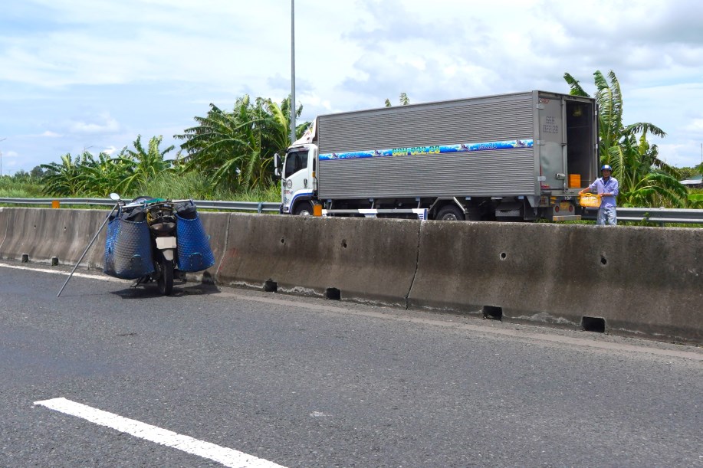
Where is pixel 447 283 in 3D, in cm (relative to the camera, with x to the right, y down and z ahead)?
(112, 58, 912)

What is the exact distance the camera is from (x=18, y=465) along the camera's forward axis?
4293 millimetres

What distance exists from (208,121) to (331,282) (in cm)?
2395

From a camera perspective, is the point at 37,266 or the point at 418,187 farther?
the point at 418,187

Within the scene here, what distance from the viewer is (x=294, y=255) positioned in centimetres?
1090

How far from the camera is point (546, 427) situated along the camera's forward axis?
4.86m

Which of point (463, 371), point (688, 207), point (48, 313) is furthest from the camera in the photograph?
point (688, 207)

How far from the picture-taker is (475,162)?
61.3ft

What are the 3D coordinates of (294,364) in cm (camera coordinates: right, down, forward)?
(-49, 111, 663)

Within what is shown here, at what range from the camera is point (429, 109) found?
19344 millimetres

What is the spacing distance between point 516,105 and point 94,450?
14767mm

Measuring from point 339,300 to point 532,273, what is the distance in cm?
274

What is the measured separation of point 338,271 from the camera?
10.2 m

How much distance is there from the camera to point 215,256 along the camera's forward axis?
39.5 ft

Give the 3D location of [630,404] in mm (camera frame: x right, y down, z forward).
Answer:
(1924, 1173, 5387)

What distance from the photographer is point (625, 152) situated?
78.6ft

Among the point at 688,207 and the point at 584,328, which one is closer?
the point at 584,328

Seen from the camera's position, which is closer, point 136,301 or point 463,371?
point 463,371

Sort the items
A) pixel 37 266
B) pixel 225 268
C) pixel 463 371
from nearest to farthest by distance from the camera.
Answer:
1. pixel 463 371
2. pixel 225 268
3. pixel 37 266

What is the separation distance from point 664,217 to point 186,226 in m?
12.2

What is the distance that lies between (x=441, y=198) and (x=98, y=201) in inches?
681

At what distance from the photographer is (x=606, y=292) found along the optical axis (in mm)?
7793

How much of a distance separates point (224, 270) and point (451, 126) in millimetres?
9026
